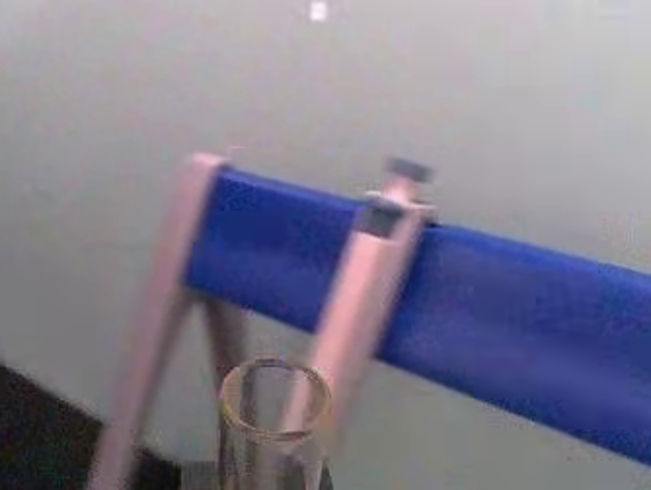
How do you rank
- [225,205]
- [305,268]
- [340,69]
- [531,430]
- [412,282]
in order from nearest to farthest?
[412,282] < [305,268] < [225,205] < [531,430] < [340,69]

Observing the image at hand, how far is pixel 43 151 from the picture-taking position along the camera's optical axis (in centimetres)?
65.2

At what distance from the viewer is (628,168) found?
40.8 cm

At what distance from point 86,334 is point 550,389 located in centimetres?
45.0

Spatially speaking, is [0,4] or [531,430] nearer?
[531,430]

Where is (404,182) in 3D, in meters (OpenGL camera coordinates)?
(0.033, 0.027, -0.338)

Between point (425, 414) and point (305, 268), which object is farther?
point (425, 414)

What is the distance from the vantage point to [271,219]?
39.4 centimetres

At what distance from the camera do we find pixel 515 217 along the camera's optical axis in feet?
1.45

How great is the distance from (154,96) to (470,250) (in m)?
0.32

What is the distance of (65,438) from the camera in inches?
24.31

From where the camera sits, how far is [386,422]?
50.2cm

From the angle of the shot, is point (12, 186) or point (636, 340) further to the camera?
point (12, 186)

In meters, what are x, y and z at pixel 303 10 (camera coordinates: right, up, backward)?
(-0.015, 0.150, -0.495)

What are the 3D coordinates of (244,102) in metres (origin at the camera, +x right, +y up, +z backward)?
(-0.057, 0.099, -0.530)

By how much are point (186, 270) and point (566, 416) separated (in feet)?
0.67

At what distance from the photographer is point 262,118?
0.52 meters

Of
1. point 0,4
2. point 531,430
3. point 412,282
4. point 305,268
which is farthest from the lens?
point 0,4

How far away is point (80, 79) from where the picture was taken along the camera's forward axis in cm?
61.3

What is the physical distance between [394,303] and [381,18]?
20.0 centimetres

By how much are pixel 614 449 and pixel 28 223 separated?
0.54m

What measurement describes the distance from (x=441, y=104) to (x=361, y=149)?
58mm

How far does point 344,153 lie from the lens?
493 mm
